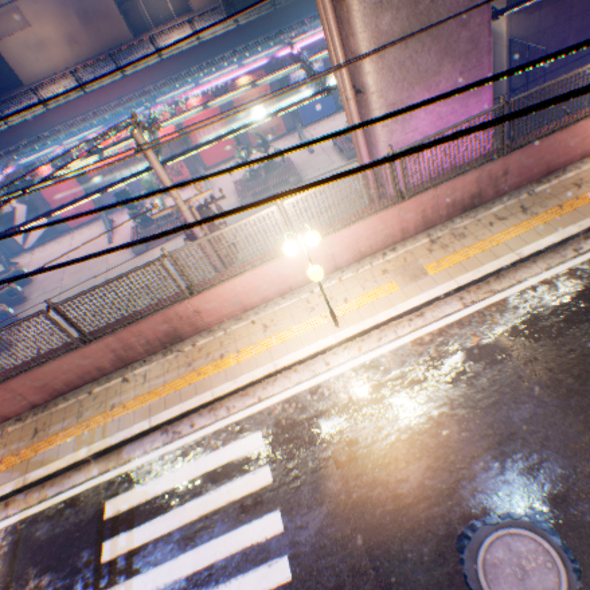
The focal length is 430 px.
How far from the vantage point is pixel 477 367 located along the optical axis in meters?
7.39

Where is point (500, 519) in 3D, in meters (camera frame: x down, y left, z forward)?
(3.14, -2.88, 5.67)

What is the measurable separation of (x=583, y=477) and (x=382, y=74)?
331 inches

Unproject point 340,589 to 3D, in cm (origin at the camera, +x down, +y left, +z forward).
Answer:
(411, -65, 581)

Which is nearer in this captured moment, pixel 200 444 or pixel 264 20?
pixel 200 444

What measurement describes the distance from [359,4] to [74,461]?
417 inches

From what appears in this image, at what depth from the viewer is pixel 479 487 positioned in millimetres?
6052

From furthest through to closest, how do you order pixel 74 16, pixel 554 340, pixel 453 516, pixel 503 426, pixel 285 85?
pixel 74 16
pixel 285 85
pixel 554 340
pixel 503 426
pixel 453 516

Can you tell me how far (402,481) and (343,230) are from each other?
5.29m

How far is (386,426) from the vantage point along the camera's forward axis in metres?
7.24

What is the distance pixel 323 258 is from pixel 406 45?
4.77 m

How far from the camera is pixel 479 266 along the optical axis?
28.6ft

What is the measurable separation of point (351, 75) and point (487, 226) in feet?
15.4

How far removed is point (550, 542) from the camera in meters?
5.29

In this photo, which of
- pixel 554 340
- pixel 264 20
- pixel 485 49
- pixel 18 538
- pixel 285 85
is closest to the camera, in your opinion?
pixel 554 340

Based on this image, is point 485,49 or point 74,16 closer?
point 485,49

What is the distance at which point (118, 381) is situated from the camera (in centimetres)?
1013

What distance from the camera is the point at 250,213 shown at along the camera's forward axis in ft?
84.3

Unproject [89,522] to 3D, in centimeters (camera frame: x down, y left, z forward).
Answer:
(417, 372, 803)

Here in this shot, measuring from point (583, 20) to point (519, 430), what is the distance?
2179 centimetres

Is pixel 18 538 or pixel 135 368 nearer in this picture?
pixel 18 538

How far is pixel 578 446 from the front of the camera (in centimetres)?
593

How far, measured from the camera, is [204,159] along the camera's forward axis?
31.0 meters
